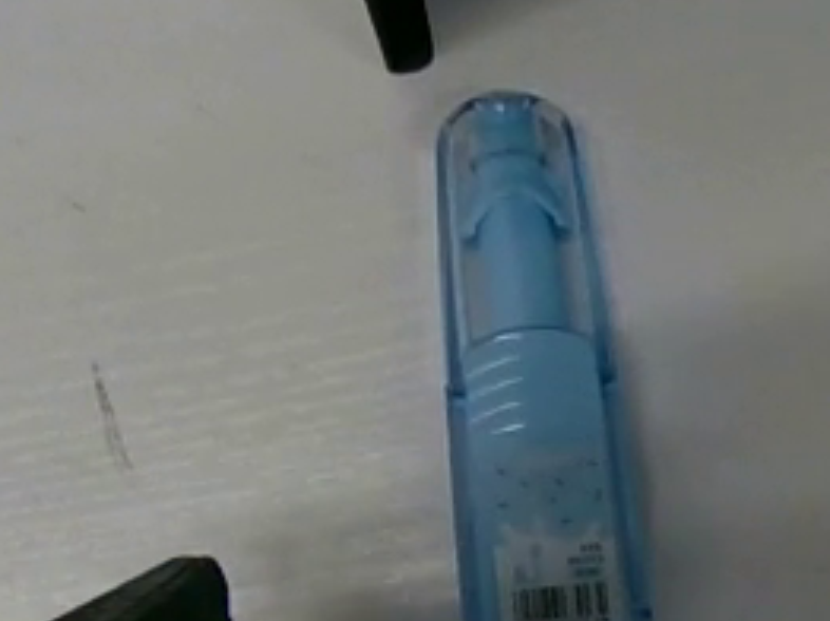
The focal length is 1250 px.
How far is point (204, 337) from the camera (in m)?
0.186
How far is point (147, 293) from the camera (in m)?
0.186
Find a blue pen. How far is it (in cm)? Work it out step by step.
Position in the image: (555, 562)
Edges: (449, 395), (616, 380)
Size in the image = √((616 - 449)² + (395 - 380)²) = 168 px
Physical size ≈ 2.4 cm
Distance from the camera = focal length × physical size / size in the image = 1250 × 2.4 / 168 = 17.9 cm
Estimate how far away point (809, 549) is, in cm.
18.7
